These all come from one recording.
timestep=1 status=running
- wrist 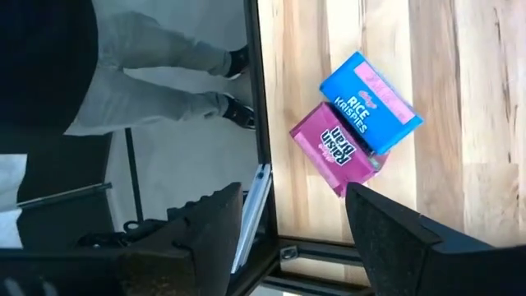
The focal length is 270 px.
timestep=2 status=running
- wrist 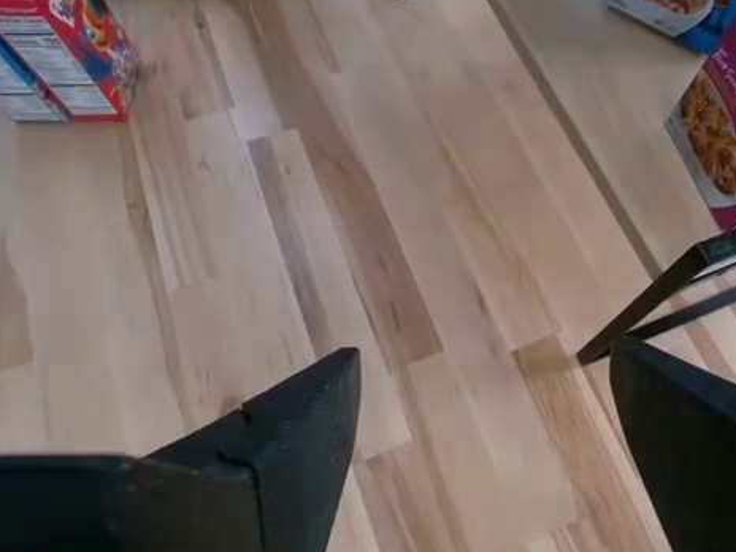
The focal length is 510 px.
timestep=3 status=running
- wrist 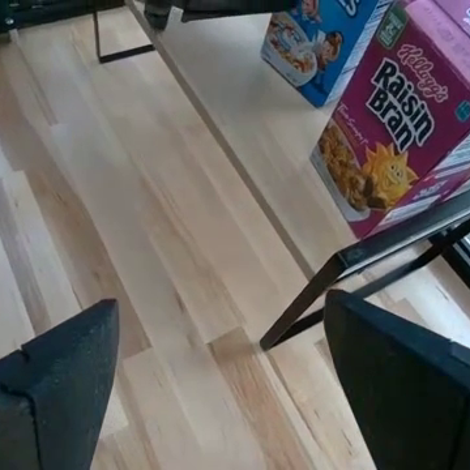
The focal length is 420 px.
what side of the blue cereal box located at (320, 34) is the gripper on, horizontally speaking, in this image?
left
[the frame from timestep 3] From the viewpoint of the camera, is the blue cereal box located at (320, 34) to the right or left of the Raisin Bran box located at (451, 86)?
left
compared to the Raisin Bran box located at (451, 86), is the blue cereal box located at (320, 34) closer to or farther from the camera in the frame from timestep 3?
farther
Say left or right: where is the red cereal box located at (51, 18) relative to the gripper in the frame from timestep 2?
left
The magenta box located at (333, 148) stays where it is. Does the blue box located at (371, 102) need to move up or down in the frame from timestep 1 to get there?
down
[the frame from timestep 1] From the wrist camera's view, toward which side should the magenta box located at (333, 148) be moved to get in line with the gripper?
left
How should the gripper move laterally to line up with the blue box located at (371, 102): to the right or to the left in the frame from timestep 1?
right
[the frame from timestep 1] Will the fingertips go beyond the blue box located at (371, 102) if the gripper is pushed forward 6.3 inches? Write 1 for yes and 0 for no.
1
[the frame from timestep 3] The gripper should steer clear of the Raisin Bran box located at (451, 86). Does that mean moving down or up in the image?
down
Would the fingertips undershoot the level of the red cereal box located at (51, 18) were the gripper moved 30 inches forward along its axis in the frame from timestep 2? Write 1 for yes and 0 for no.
0
